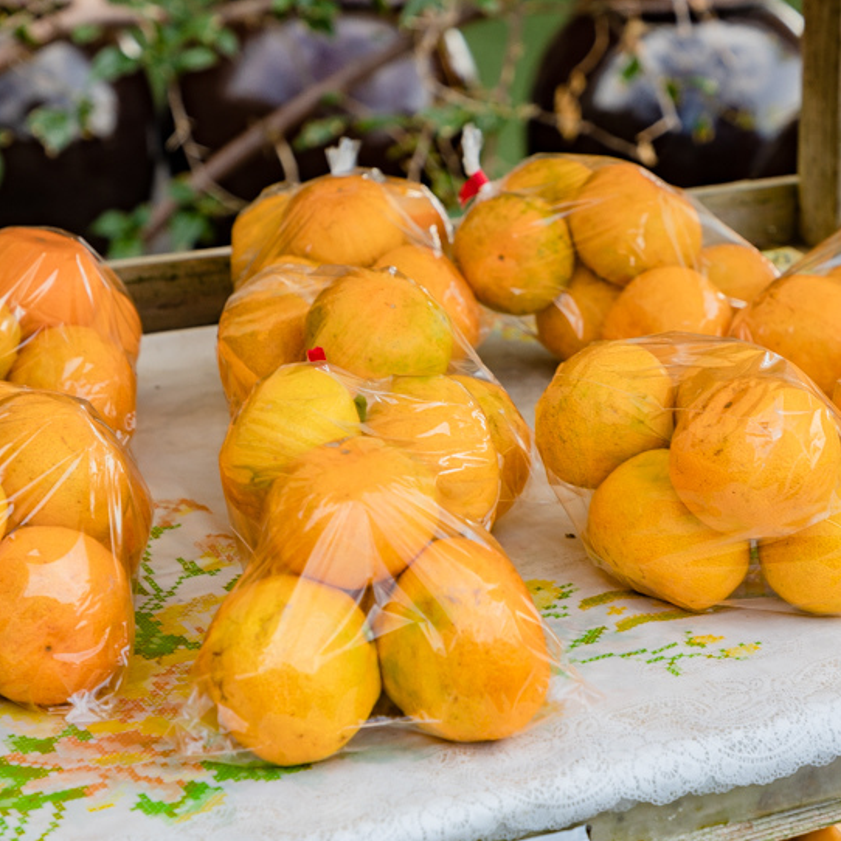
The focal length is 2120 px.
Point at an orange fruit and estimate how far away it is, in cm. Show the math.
Pixel: (464, 643)
Endpoints: (438, 540), (487, 739)
Span in pixels = sqrt((487 - 438)**2 + (739 - 540)**2) = 205 px
True span ~ 7.7 cm
Distance = focal length * true span / span in pixels = 2120 * 7.7 / 205 = 79.6 cm
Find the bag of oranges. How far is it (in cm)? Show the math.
Pixel: (365, 573)
Endpoints: (343, 747), (371, 380)
Span in pixels = sqrt((371 - 343)**2 + (747 - 380)**2) = 368 px
True span ~ 13.9 cm
Distance = focal length * true span / span in pixels = 2120 * 13.9 / 368 = 80.1 cm
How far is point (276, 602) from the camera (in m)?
0.79
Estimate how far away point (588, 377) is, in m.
0.91
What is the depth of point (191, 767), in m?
0.80
